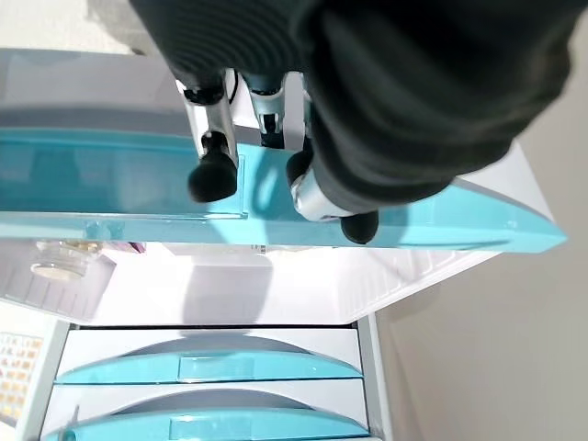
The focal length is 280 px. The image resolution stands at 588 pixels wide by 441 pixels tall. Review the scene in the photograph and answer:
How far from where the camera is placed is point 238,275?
1.556 feet

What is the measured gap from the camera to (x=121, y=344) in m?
0.41

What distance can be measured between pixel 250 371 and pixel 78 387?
8.81 inches

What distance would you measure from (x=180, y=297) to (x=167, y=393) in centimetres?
13.5

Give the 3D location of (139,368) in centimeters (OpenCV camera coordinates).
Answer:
(-20.5, 17.2, 38.7)

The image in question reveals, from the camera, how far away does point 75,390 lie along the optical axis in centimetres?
37.2

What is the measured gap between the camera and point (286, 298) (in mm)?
467

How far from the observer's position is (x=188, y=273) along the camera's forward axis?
466 mm

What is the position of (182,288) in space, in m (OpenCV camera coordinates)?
(-0.174, 0.074, 0.456)

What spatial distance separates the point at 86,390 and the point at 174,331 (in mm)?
122

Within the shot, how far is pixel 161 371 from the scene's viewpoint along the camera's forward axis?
0.39 metres

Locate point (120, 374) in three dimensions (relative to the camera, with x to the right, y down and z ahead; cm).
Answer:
(-22.7, 17.7, 38.2)

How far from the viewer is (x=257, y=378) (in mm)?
401

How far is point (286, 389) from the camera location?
0.40 metres

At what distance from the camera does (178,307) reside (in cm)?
44.3
